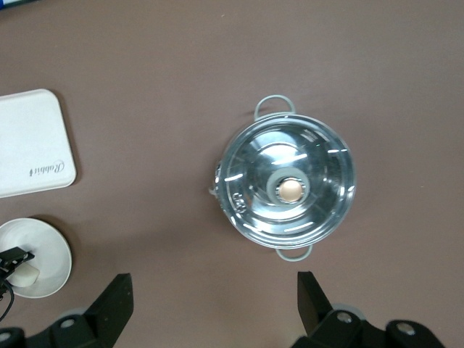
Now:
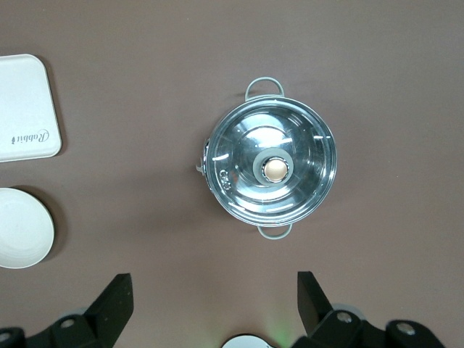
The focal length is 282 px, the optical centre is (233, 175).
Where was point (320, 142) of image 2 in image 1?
[336, 157]
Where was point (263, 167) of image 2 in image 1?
[277, 189]
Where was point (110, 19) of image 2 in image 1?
[118, 49]
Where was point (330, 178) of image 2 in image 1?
[349, 195]
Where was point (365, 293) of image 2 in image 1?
[396, 313]
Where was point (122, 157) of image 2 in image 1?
[135, 183]
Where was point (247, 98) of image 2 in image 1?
[257, 118]
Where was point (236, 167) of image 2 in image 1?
[250, 187]
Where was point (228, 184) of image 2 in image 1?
[243, 207]
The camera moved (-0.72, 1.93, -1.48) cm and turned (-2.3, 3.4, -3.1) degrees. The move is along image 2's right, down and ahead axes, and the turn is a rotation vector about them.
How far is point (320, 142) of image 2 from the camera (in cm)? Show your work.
Same point in image 1: (336, 157)
Lens distortion: small
Without the rotation = (336, 157) rotated by (2.3, -3.4, 3.1) degrees = (319, 151)
Parallax in y = 151 − 142 = 9 px, too small to triangulate
Depth ≈ 53.6 cm
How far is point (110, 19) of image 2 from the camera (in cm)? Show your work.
Same point in image 1: (118, 49)
Lens distortion: small
Without the rotation = (118, 49) rotated by (2.3, -3.4, 3.1) degrees = (103, 25)
Parallax in x = 103 − 110 = -7 px, too small to triangulate
Depth ≈ 58.3 cm
